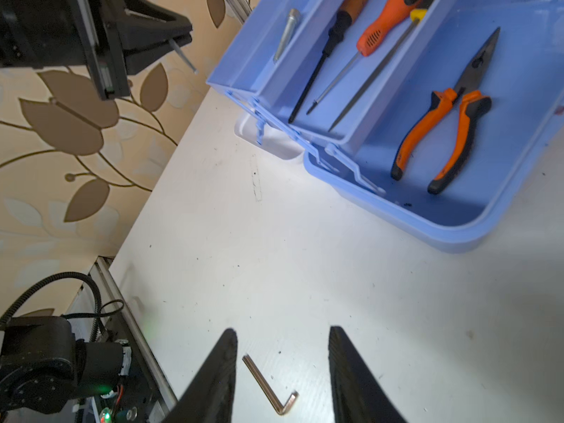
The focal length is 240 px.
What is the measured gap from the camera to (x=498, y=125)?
207 mm

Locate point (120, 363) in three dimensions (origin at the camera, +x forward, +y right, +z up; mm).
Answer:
(344, -233, -205)

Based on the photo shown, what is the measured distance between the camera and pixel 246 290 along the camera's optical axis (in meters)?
0.295

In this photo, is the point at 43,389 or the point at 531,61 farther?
the point at 43,389

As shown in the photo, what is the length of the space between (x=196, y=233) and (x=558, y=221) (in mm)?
406

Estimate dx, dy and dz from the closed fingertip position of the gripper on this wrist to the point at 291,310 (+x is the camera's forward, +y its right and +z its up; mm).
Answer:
(159, 11, -50)

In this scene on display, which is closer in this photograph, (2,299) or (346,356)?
(346,356)

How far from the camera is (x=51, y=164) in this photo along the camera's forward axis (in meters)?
0.484

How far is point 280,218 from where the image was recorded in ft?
1.007

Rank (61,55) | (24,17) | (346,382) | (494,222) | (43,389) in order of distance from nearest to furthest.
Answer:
(346,382) → (494,222) → (24,17) → (61,55) → (43,389)

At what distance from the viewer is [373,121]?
0.183m

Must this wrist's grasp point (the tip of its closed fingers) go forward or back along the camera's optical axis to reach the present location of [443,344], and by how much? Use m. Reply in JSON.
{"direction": "forward", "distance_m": 0.084}

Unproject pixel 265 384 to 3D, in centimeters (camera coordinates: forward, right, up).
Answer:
(24.1, -1.7, -16.3)

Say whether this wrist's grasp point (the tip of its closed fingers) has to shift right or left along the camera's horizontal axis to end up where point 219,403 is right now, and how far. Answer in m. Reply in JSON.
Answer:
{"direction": "left", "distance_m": 0.017}

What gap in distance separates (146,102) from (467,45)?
2.062ft

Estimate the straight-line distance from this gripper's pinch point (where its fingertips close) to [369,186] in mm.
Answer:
131

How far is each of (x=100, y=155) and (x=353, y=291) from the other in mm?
607

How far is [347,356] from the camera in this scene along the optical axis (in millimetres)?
76

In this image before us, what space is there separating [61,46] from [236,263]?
0.262 m

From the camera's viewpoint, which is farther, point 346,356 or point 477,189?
point 477,189

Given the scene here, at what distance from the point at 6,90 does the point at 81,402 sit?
0.507 metres

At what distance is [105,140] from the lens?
1.760ft

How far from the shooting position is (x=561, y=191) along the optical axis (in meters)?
0.173

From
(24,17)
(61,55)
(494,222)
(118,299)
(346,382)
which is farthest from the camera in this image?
(118,299)

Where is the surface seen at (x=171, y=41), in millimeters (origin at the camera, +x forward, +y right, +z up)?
(250, -119, 171)

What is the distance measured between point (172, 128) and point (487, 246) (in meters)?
0.682

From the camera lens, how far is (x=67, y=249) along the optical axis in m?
0.539
